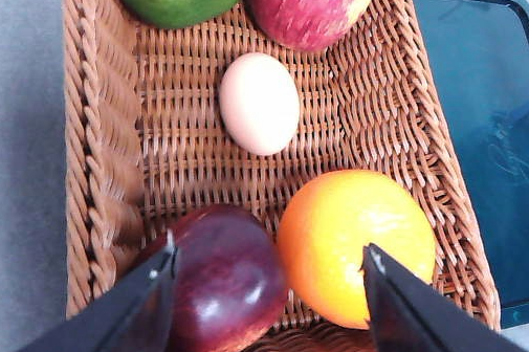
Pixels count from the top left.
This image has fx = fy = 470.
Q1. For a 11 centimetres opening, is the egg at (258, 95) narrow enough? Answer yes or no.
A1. Yes

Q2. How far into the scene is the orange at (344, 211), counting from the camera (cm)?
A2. Approx. 22.3 centimetres

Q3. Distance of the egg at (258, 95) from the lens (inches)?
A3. Approx. 10.0 inches

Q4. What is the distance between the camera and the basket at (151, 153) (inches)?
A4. Approx. 10.1 inches

